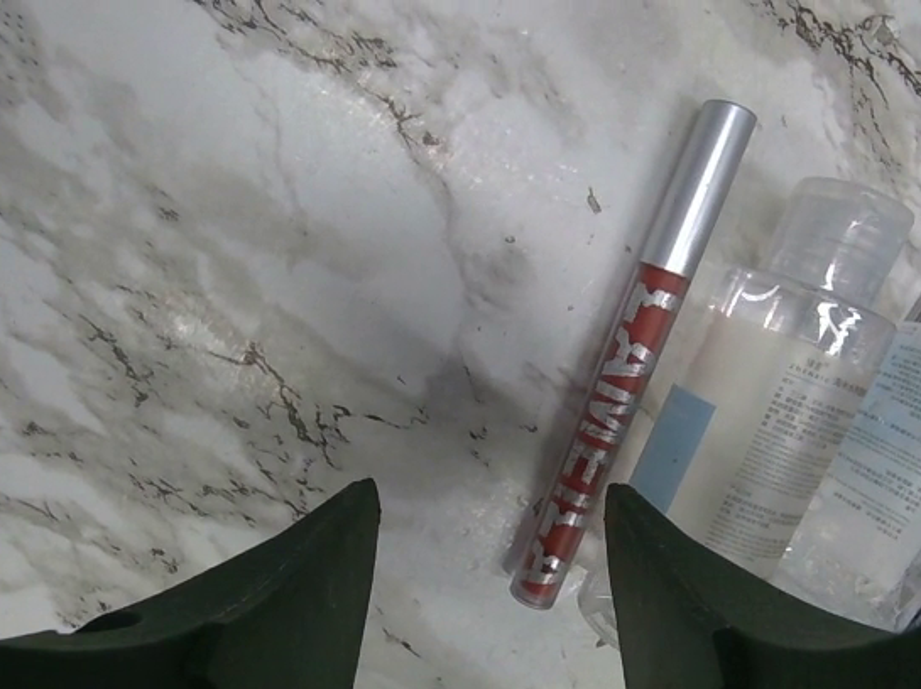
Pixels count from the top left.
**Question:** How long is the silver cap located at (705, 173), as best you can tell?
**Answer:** 4.0 cm

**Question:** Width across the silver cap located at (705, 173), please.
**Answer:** 1.3 cm

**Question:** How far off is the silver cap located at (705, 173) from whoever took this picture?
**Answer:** 15.5 cm

